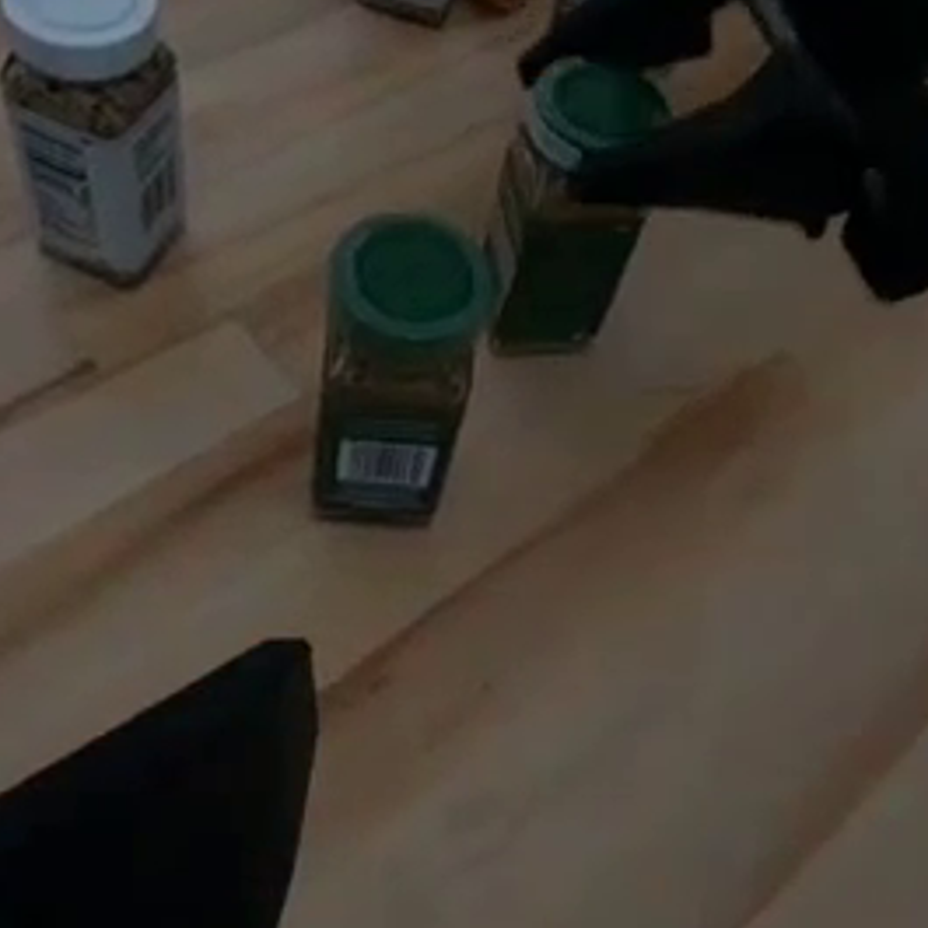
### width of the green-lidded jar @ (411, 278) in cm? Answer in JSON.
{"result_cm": 4.2}

